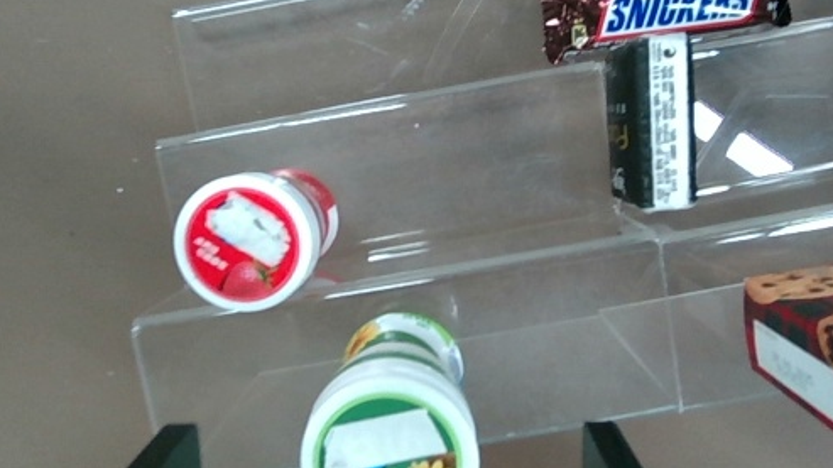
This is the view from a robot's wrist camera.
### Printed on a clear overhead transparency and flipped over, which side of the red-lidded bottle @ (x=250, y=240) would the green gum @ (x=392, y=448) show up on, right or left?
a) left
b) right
a

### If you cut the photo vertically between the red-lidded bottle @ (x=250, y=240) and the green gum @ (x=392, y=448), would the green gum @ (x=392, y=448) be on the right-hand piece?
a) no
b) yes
b

